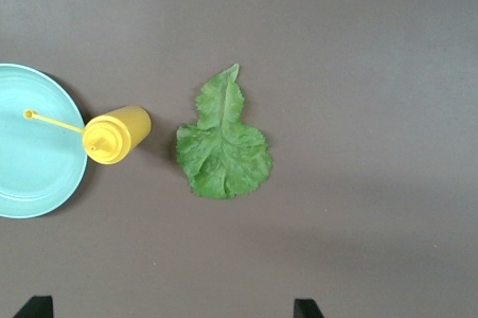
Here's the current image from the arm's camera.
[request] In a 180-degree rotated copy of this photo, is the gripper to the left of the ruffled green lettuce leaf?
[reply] no
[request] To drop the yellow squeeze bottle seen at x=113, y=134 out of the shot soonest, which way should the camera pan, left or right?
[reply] right
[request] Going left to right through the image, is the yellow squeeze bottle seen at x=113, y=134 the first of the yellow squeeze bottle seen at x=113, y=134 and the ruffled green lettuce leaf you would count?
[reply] yes
